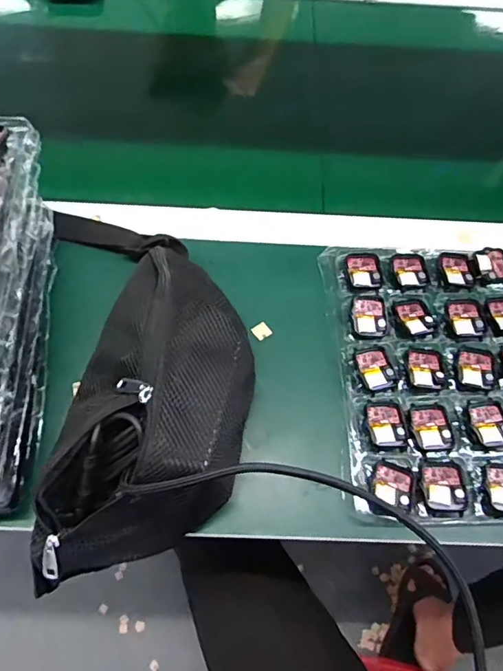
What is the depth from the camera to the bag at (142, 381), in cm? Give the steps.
Opposite edges: (68, 214), (39, 597)
Actual size across the line of sight ≈ 32.3 cm
Size in pixels = √((68 - 39)² + (597 - 214)²) = 384 px
Focal length ≈ 500 px
Distance from the camera = focal length · actual size / size in pixels = 500 · 32.3 / 384 = 42.1 cm
